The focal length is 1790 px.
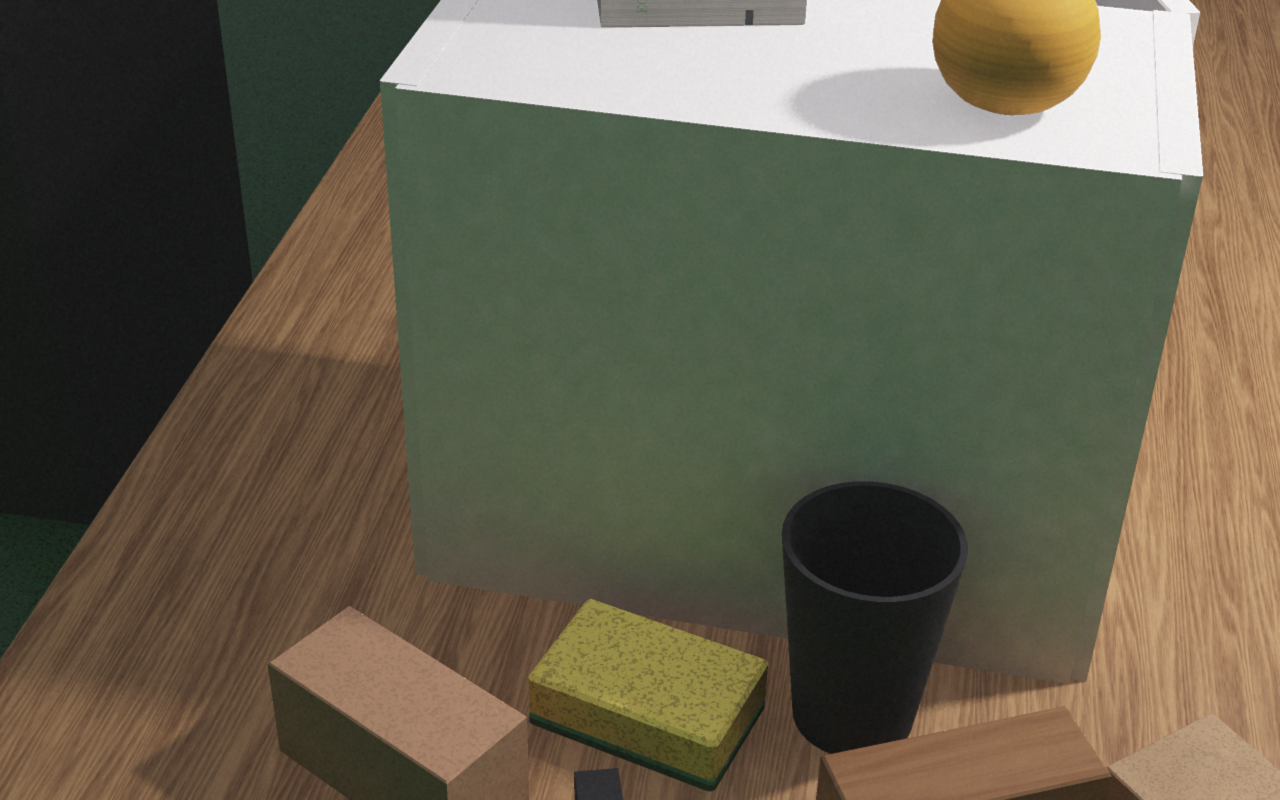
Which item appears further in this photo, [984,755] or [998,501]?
[998,501]

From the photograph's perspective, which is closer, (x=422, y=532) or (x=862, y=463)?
(x=862, y=463)

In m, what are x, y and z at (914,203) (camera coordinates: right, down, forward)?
(0.106, -0.076, 0.695)

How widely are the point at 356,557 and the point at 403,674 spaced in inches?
5.91

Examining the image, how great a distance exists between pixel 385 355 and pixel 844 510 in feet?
1.14

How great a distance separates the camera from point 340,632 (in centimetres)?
76.1

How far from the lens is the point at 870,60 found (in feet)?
2.44

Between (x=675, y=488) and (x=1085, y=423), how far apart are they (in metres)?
0.18

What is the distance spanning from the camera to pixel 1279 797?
0.74 meters

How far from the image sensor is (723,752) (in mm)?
758

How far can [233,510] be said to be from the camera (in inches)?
35.77

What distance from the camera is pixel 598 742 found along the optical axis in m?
0.78

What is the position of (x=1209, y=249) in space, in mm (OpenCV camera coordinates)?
(361, -95, 1136)

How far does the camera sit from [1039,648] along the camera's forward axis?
2.662 feet

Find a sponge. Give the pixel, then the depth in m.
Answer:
[648,693], 0.768 m

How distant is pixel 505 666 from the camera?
82.2 centimetres

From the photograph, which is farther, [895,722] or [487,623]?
[487,623]

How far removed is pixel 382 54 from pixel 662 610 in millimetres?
2678

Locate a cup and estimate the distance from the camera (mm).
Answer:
(863,637), 726 mm
